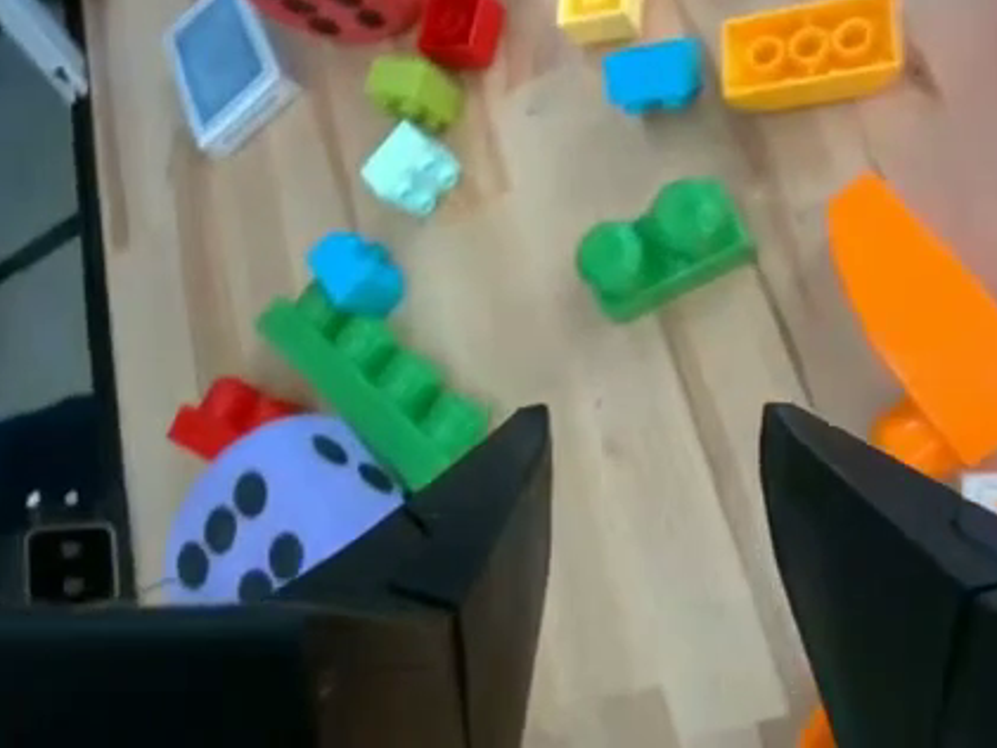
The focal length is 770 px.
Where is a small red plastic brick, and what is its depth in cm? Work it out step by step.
Position in the image: (462, 17)
Opposite edges: (422, 27), (500, 27)
Span in the image = 500 - 422 = 78 px
Real span: about 3.8 cm
Distance from the camera = focal length * real span / span in the image = 770 * 3.8 / 78 = 37.5 cm
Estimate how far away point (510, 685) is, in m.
0.079
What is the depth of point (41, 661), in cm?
3.4
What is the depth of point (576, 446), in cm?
31.7
